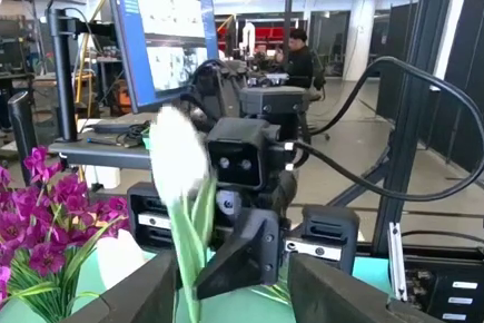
- Moving forward 8 cm along where it's aimed, does the hand stay short of the purple flower at (46, 260)? Return a boolean.
- true
- Please report the left/right offset of the purple flower at (46, 260) from the gripper. Roughly is fine.
- left 15 cm
